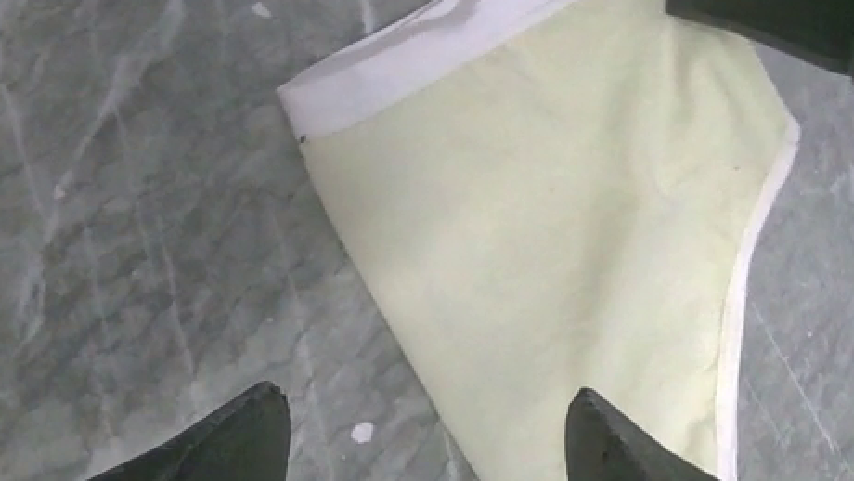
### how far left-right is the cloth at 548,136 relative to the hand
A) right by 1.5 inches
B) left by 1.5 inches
A

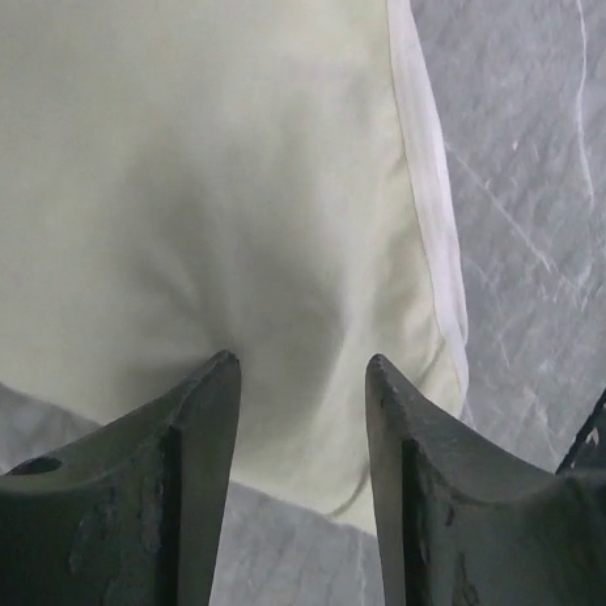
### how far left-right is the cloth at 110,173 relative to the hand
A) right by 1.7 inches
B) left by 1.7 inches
B

